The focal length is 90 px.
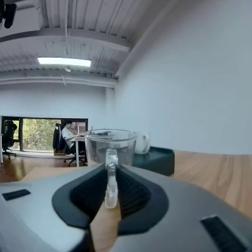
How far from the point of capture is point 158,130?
1.496 m

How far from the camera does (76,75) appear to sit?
2.326 m

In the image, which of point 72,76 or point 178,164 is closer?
point 178,164

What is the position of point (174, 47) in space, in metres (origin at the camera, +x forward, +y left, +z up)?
(0.984, -0.734, 1.074)

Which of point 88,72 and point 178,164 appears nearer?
point 178,164

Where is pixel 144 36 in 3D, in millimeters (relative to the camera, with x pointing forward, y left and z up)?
(1318, -421, 1686)

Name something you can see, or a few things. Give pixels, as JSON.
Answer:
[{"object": "window", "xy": [41, 134]}]

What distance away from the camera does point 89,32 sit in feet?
4.134

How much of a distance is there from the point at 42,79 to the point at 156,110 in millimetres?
3333

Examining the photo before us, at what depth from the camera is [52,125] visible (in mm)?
2622

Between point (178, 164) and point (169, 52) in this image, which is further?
point (169, 52)

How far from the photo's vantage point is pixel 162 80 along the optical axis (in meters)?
1.306

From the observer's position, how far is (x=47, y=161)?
2.054 metres

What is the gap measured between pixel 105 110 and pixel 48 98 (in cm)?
221.4

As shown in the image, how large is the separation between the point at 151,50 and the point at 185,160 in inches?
71.28

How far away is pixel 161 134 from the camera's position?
4.699ft

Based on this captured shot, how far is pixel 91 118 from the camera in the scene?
3.245m

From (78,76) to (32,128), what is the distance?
2.514 meters
